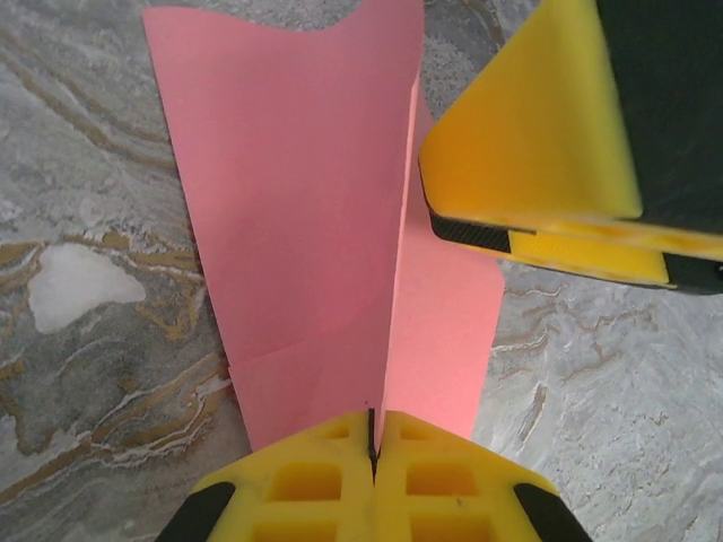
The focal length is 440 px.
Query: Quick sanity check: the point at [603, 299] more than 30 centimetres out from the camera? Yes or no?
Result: No.
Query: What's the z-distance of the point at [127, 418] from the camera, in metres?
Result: 0.095 metres.
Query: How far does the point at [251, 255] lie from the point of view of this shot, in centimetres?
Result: 11.7 centimetres.
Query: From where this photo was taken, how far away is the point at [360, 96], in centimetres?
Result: 14.9 centimetres.
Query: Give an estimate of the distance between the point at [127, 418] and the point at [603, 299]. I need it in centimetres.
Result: 19.5 centimetres.
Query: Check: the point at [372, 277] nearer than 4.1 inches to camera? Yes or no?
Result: No.
